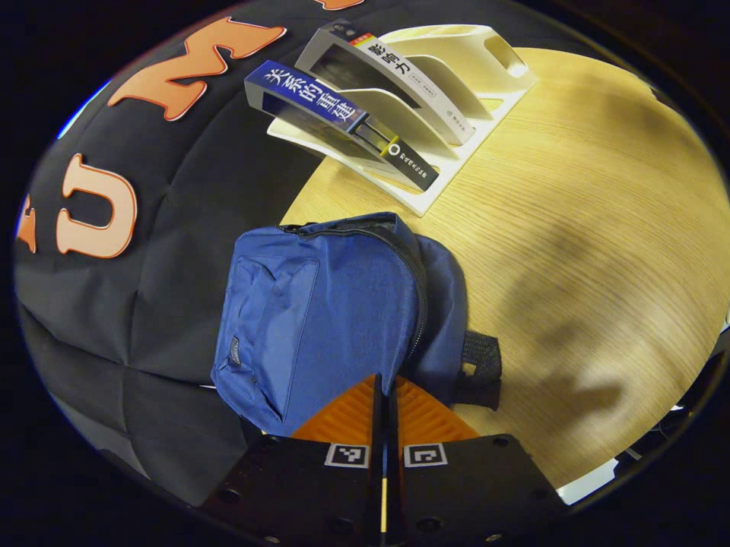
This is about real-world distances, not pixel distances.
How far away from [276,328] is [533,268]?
0.271 meters

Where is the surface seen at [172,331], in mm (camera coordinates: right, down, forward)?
(-611, 202, 569)

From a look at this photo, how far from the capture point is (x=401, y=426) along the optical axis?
8.3cm

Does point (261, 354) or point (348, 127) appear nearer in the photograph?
point (348, 127)

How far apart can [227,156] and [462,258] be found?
1.829 feet

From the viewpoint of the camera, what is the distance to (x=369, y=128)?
196 mm

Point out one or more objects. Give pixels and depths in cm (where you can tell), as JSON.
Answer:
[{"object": "blue-spined book", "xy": [317, 106], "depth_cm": 16.4}, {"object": "schoolbag", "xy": [325, 319], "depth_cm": 22.1}, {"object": "desk", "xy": [576, 228], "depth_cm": 13.8}, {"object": "black strap", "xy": [480, 365], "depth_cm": 15.8}, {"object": "grey-and-white book", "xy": [385, 76]}]

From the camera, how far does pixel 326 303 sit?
0.744ft

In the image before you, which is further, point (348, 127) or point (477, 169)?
point (477, 169)

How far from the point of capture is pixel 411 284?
0.540 feet

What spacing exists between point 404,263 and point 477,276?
2.98 inches

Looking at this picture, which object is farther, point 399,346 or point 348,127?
point 348,127

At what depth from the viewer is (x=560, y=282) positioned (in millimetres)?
142

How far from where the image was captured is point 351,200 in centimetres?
41.7

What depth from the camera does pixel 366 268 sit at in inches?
8.12

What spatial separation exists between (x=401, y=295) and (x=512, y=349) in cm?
10.2

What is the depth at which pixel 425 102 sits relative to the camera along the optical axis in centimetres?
19.1

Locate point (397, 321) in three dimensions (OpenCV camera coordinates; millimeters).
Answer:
(22, 38, 165)
